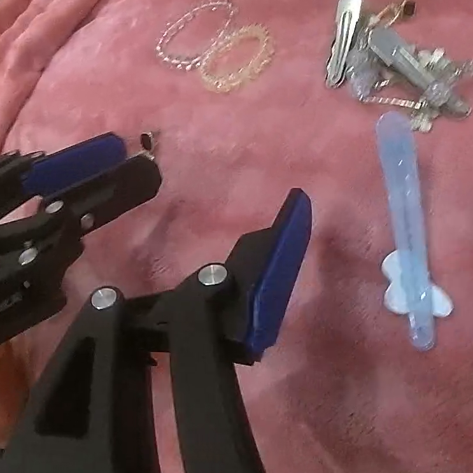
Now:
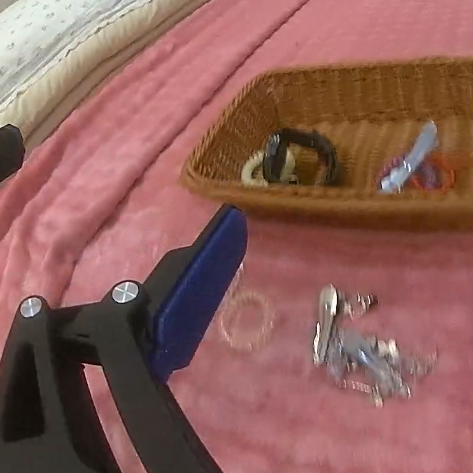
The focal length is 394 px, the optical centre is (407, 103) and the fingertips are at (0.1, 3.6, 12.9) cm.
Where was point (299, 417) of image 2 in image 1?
[303, 157]
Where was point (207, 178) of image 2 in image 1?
out of view
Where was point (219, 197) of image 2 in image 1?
out of view
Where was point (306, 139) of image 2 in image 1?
out of view
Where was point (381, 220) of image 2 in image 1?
out of view
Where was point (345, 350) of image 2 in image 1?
[374, 53]
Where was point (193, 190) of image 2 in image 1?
out of view
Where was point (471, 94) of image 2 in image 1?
out of view
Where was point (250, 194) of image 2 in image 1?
out of view
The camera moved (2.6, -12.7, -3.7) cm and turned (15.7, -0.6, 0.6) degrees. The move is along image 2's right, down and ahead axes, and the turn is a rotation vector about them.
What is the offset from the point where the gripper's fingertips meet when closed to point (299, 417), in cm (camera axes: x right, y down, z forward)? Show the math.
In image 1: (303, 157)
Lens distortion: too large to triangulate
Estimated depth: about 17.5 cm
Right of the camera: about -6.6 cm
Down from the camera: about 19.0 cm
Offset = (right, down, depth) - fingertips = (-6.6, 19.0, 17.5) - (0.1, 3.6, 12.9) = (-6.7, 15.4, 4.6) cm
Between the fingers? no
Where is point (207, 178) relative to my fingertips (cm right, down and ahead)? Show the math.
In image 1: out of view, so can't triangulate
Estimated depth: about 31.1 cm
Right of the camera: about -17.7 cm
Down from the camera: about 6.6 cm
Offset = (right, down, depth) - fingertips = (-17.7, 6.6, 31.1) - (0.1, 3.6, 12.9) = (-17.8, 3.0, 18.2) cm
Between the fingers? no
